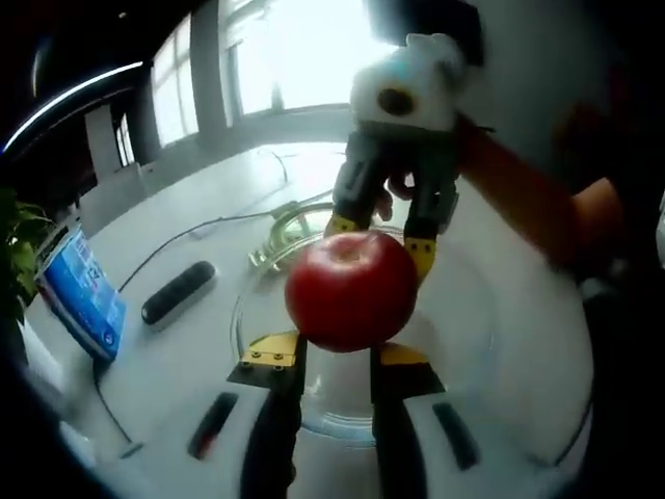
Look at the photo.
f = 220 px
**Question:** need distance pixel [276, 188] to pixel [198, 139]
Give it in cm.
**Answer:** about 256 centimeters

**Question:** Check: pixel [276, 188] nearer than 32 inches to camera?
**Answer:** yes

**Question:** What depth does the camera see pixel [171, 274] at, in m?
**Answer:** about 0.25 meters

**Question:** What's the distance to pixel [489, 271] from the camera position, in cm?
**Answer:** about 22 centimeters

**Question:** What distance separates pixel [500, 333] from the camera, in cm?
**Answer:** about 15 centimeters

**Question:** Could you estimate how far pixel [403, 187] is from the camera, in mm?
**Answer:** about 185 millimeters

